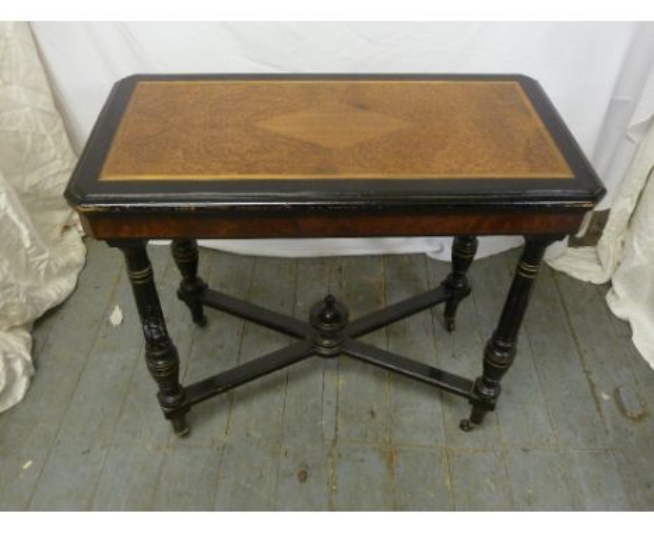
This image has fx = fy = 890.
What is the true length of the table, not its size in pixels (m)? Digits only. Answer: 0.91
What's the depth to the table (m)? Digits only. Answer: 1.43
